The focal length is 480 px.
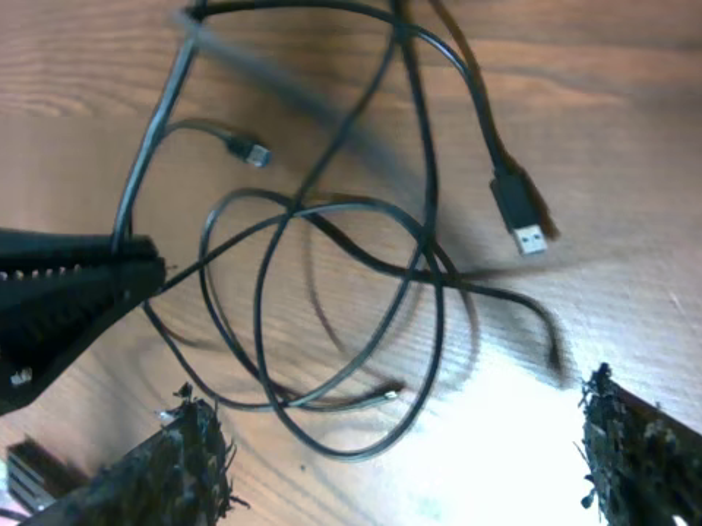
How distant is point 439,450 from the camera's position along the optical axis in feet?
0.857

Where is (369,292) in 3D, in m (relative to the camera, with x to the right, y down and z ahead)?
(0.012, 0.018, 0.281)

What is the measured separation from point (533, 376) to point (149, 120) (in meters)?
0.352

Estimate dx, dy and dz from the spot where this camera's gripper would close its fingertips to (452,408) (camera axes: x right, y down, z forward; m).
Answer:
(0.048, 0.045, 0.159)

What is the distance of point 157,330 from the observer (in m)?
0.420

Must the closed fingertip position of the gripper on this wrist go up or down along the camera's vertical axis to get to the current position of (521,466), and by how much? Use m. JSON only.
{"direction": "down", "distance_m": 0.069}

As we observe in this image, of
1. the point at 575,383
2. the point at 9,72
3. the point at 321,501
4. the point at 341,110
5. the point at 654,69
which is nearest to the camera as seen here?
the point at 654,69

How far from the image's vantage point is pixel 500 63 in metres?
0.224

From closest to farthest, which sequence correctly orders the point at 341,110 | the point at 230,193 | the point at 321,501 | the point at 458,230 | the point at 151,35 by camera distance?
the point at 458,230 → the point at 341,110 → the point at 321,501 → the point at 230,193 → the point at 151,35

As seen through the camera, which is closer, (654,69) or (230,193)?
(654,69)

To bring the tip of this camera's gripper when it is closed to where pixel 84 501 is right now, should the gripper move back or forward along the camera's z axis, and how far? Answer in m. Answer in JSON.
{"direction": "back", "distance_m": 0.031}

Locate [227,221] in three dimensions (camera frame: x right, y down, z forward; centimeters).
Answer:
(-8.9, -3.0, 35.3)

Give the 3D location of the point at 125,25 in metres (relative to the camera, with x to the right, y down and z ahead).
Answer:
(-0.189, -0.200, 0.413)

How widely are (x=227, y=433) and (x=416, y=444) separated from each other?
0.170 m

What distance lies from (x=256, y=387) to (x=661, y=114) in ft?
0.975

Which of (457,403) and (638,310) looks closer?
(638,310)

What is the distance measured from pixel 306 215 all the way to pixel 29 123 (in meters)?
0.404

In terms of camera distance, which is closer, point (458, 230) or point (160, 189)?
point (458, 230)

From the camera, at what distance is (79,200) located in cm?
48.1

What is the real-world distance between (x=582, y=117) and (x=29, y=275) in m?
0.237

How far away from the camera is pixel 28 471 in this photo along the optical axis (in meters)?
0.558

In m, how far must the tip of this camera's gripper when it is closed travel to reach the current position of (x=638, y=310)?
0.155

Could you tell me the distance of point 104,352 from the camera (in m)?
0.478

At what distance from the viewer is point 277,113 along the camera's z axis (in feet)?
1.031

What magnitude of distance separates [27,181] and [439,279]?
0.508 metres

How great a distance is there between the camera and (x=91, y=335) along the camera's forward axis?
21.0 centimetres

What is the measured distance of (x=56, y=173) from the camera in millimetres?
504
